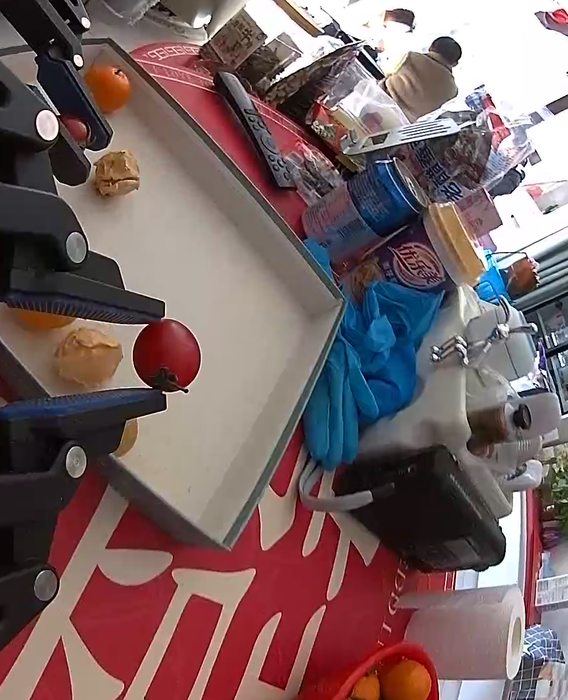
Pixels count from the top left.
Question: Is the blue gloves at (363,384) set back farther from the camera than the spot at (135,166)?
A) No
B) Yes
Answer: B

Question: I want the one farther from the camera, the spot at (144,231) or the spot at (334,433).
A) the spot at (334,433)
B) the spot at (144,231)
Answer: A

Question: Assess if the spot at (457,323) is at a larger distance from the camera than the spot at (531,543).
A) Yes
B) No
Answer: B

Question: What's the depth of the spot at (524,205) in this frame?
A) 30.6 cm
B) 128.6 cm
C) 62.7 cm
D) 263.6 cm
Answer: D

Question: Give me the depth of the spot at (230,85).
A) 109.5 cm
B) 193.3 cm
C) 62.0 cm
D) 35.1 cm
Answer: D

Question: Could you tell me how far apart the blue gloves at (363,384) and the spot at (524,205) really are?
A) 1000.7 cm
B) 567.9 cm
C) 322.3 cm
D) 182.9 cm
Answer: C

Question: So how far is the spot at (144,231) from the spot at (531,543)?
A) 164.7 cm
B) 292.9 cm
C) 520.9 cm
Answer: A

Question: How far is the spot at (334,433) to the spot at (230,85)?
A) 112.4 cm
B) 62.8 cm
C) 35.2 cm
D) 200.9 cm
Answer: C

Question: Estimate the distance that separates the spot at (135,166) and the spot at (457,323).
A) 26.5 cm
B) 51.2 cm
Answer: A

